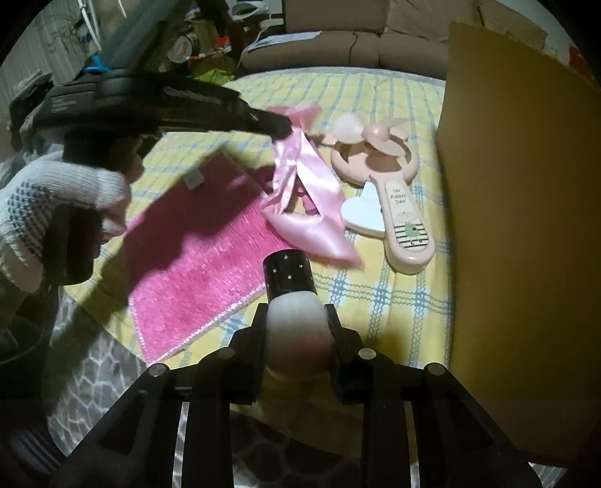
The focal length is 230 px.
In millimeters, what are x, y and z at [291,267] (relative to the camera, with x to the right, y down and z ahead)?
(-2, 9, 117)

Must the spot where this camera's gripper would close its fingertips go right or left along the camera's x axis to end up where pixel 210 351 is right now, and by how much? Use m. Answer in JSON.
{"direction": "left", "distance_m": 0.057}

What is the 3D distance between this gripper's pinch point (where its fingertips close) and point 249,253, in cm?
6.0

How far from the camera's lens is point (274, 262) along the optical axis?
12.0cm

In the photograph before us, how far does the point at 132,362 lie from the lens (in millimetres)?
139

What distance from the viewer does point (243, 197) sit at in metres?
0.20

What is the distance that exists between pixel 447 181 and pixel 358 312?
0.482 ft

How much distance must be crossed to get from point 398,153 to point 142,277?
24.3 cm

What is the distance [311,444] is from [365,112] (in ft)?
1.09

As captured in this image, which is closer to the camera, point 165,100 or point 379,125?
point 165,100

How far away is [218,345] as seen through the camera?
13.6 centimetres

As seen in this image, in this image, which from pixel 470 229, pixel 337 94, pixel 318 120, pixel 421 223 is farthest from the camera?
pixel 337 94

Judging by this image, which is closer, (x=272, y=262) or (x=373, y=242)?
(x=272, y=262)

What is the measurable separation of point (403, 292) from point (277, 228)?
93 millimetres

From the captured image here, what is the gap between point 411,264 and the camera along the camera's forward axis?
0.418 ft

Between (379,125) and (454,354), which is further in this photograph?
(379,125)

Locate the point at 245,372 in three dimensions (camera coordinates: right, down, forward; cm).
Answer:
(-1.7, 4.1, 6.8)

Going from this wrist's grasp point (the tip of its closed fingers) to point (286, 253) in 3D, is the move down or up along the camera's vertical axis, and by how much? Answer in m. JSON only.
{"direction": "up", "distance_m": 0.034}

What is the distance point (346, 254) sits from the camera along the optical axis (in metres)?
0.14

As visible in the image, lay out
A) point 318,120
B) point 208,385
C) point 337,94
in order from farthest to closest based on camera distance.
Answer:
1. point 337,94
2. point 318,120
3. point 208,385

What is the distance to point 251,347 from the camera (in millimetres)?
81

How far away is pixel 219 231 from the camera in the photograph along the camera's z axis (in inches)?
7.16

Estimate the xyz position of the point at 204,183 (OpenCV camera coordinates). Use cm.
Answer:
(-9.4, -6.9, 22.0)

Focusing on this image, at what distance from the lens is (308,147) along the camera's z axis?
0.19 metres

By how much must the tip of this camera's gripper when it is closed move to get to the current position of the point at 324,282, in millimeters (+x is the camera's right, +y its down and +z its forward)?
(18, -16, 18)

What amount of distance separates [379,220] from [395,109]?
0.680 ft

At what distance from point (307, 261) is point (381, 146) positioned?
0.376 ft
